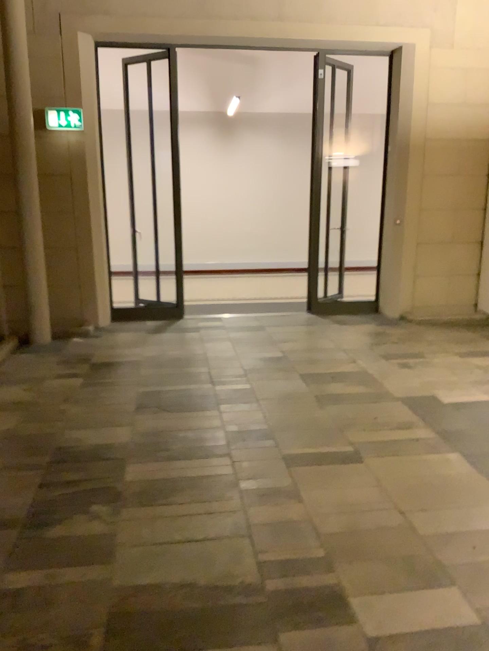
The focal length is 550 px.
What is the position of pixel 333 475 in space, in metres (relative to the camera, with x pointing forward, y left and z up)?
(3.00, -0.50, -0.86)

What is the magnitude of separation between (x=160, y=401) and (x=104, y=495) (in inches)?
50.2

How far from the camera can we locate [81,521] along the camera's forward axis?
257cm

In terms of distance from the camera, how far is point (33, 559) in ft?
7.54

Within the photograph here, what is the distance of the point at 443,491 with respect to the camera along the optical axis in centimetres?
286

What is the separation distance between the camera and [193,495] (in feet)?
9.15

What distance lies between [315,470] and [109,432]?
135 centimetres

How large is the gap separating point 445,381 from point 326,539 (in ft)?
8.09

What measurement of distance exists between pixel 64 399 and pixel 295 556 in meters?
2.35

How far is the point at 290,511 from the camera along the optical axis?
105 inches

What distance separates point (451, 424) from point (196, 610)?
91.0 inches

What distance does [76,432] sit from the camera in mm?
3500

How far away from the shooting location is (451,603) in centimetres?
208

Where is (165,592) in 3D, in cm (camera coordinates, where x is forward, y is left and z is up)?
(212, 30, -106)

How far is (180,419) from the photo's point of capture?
371cm

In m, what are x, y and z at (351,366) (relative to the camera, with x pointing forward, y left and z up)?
(4.89, -0.97, -0.43)

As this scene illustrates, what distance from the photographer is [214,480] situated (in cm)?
294

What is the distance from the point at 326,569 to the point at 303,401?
185 cm
